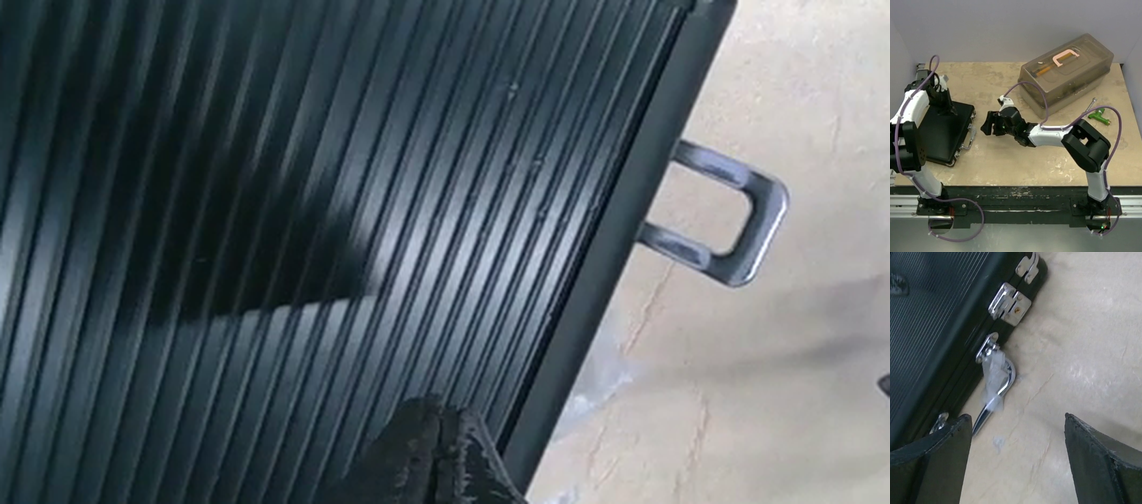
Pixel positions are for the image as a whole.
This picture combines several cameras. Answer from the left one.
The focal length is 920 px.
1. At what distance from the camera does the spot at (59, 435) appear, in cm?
roughly 15.9 cm
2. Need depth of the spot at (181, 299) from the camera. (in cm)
roughly 15.7 cm
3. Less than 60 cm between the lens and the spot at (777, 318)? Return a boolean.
true
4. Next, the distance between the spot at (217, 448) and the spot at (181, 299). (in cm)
roughly 3.2 cm
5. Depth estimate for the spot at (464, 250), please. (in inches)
roughly 6.8 in
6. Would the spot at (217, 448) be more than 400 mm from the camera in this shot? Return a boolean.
false
